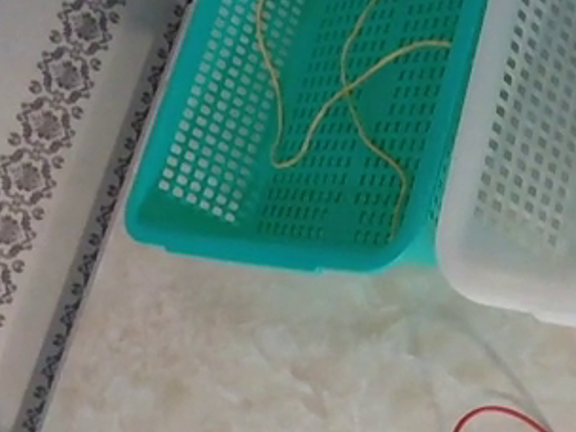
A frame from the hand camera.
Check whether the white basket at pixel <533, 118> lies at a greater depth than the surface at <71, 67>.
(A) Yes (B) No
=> B
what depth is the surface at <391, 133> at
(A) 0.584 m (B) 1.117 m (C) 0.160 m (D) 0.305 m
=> A
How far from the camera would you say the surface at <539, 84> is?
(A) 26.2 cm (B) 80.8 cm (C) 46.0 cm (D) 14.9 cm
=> C
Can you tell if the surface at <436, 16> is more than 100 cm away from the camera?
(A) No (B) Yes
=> A
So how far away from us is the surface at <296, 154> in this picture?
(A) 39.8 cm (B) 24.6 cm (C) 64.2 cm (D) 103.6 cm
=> C
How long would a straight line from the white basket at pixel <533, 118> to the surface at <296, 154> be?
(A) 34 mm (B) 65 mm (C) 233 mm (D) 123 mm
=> C
